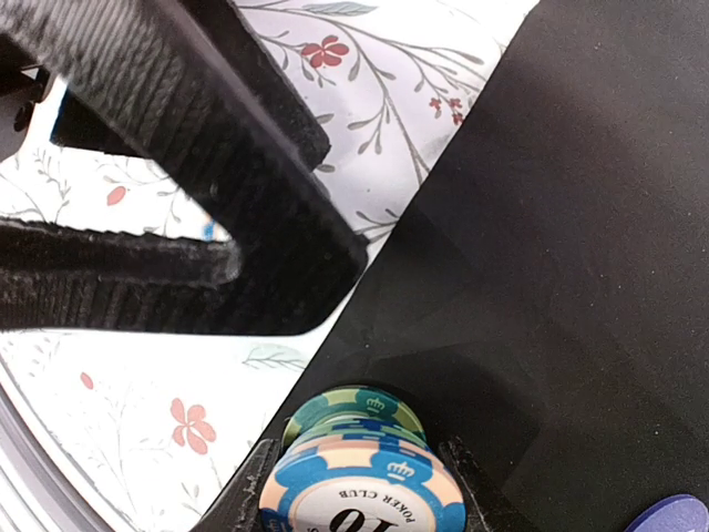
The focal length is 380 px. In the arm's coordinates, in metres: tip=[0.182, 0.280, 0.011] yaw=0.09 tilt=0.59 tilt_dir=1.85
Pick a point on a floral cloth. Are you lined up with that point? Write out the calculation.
Floral cloth: at (149, 420)
Where the gripper would land: (361, 457)
Error right in the picture: about -0.073 m
Error up in the picture: about 0.003 m
Picture right, in the arm's axes = (cos(yaw), sin(yaw)) = (cos(0.09), sin(0.09)) = (0.996, 0.090)
Picture up, in the arm's axes = (-sin(yaw), cos(yaw)) = (-0.090, 0.996)
Move = error right * picture right + error up * picture up = -0.073 * (0.996, 0.090) + 0.003 * (-0.090, 0.996) = (-0.073, -0.004) m
Goal = tip + move = (0.182, 0.280) + (-0.073, -0.004) = (0.109, 0.276) m
Length of the move = sqrt((-0.073)^2 + (-0.004)^2) = 0.073 m
Lined up (within 0.02 m)? 0.073 >= 0.02, so no
